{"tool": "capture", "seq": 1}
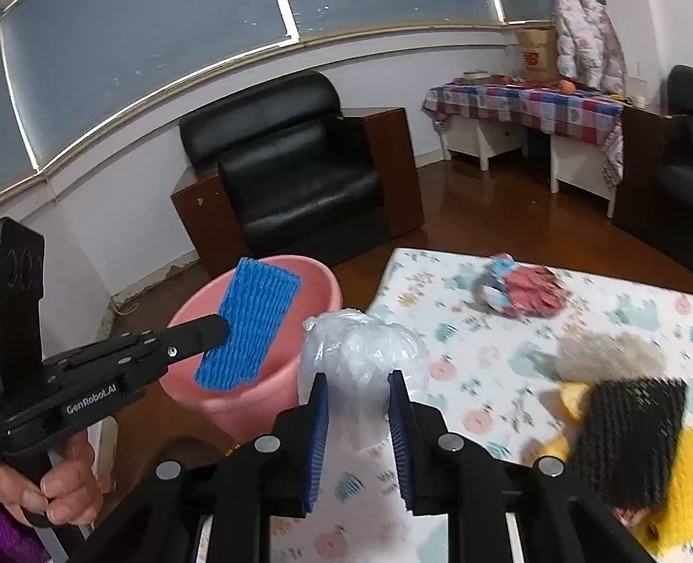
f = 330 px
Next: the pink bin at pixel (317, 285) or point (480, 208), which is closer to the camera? pink bin at pixel (317, 285)
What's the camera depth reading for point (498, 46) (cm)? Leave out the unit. 176.7
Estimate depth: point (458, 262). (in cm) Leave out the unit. 35.3
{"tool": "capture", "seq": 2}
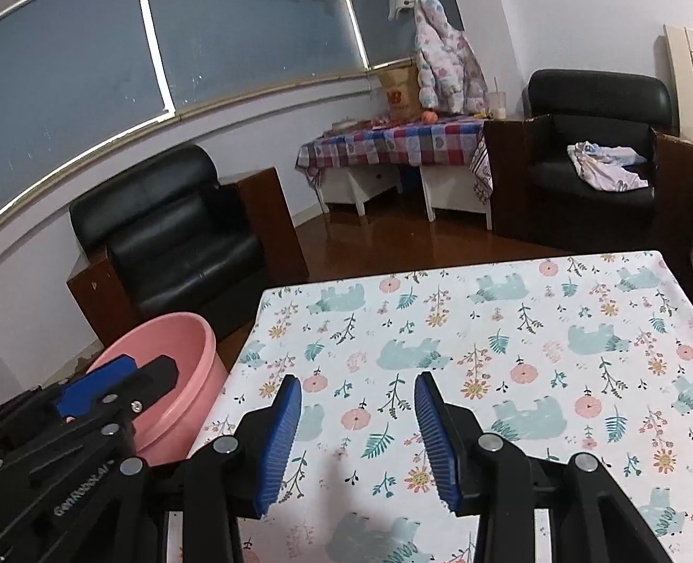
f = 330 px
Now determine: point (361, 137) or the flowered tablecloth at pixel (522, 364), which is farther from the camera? point (361, 137)
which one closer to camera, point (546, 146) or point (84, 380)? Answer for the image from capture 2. point (84, 380)
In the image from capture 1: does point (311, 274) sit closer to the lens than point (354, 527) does No.
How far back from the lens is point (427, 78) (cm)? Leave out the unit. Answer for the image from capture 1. 176.6
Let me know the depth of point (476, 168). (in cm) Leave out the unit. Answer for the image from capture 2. 128.6
